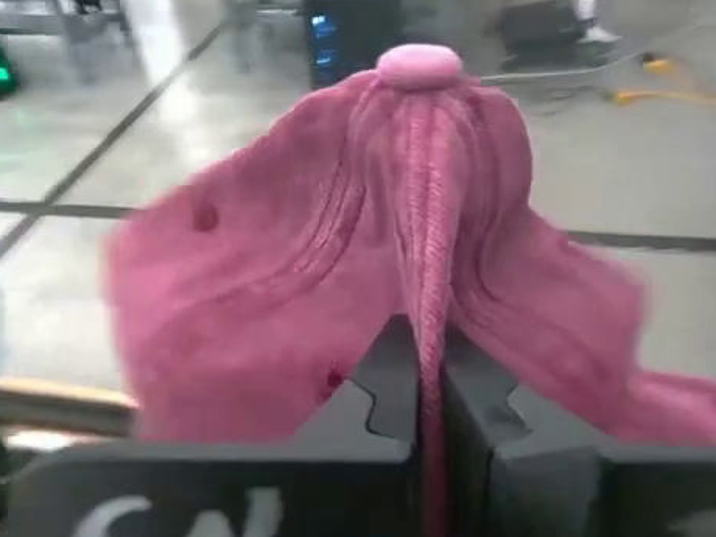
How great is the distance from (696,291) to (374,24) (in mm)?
1843

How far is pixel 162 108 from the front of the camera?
105.46 inches

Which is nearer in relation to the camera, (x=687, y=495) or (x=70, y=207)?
(x=687, y=495)

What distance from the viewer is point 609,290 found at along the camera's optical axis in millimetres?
132

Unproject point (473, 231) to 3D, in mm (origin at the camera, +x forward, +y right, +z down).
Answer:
(124, 28, -9)

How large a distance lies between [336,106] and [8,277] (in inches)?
81.07

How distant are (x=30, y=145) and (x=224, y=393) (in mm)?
2855

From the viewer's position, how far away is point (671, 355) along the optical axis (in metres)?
1.407

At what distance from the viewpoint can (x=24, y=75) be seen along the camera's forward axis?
305.4 centimetres

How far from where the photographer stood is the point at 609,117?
235.3cm

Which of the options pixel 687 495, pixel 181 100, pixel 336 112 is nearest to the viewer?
pixel 687 495

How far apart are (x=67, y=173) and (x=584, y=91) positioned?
251.1 cm

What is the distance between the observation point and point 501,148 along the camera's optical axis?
4.85 inches

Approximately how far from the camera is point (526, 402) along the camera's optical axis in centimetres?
6.9

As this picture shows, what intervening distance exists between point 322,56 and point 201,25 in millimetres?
1425

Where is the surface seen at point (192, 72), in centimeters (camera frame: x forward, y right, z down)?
(300.0, -97.9, -116.0)

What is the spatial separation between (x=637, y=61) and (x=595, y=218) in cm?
152.0

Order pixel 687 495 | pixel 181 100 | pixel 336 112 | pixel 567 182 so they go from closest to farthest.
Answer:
1. pixel 687 495
2. pixel 336 112
3. pixel 567 182
4. pixel 181 100

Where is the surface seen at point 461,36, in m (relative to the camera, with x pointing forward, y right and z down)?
(2.920, 0.604, -1.349)

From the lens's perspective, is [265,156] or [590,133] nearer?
[265,156]

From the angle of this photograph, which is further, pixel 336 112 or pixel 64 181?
pixel 64 181

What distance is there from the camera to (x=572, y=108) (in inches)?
95.94

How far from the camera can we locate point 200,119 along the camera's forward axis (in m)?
2.575
